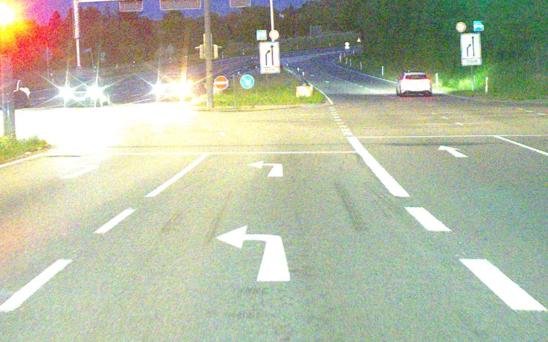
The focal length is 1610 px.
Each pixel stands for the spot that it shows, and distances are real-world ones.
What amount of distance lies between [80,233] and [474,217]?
16.1ft

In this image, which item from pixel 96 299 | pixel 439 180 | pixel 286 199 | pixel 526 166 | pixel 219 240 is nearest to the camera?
pixel 96 299

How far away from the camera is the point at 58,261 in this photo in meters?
14.2

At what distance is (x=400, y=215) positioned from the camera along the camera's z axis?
62.5 feet

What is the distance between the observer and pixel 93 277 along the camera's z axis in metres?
13.0

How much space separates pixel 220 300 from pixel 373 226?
20.9 feet

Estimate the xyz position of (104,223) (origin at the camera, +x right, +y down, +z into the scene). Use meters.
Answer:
(-1.90, 0.59, 18.14)

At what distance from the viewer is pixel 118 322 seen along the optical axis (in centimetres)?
1058

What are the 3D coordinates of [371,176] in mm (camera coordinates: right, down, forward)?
(1633, 83, 27121)

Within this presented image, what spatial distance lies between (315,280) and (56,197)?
1029 cm

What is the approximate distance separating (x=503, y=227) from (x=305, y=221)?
2238mm

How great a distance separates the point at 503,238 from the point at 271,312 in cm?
570

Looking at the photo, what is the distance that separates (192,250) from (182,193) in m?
8.03

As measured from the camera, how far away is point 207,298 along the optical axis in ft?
38.5

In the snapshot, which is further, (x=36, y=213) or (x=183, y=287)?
(x=36, y=213)

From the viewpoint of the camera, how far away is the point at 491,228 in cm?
1751

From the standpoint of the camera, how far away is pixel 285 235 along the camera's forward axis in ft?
54.7

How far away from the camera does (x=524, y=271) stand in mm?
13569

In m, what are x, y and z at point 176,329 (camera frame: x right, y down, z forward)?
(-0.62, 1.01, 10.35)

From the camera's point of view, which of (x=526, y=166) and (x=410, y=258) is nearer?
(x=410, y=258)

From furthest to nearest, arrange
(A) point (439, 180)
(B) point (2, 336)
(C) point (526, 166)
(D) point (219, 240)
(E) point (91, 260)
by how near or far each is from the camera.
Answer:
(C) point (526, 166) → (A) point (439, 180) → (D) point (219, 240) → (E) point (91, 260) → (B) point (2, 336)

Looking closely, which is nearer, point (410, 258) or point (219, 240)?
point (410, 258)

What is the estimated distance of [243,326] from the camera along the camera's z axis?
10.4 meters
